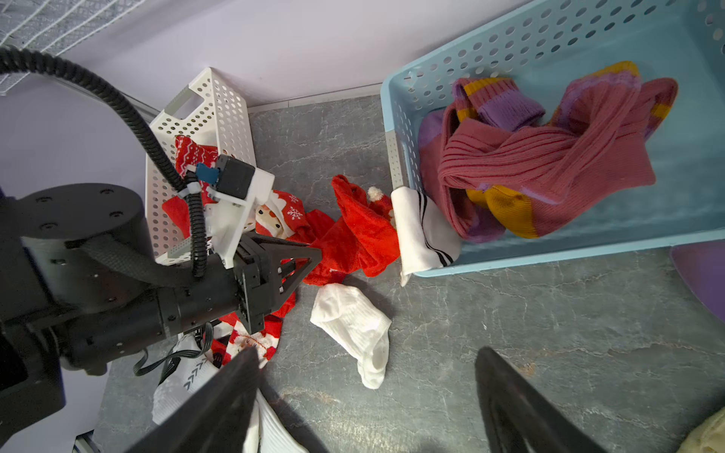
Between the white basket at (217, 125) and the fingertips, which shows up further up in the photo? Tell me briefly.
The white basket at (217, 125) is further up in the photo.
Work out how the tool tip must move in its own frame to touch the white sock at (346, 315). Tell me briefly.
It's 1.0in left, 5.9in down and 6.7in forward.
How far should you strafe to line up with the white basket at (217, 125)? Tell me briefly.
Estimate: 9.6in left.
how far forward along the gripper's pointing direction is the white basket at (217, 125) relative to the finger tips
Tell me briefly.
14.7in forward.
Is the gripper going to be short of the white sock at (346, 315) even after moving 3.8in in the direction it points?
Yes.
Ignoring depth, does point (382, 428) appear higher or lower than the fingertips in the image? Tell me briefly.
In the image, point (382, 428) appears lower than the fingertips.
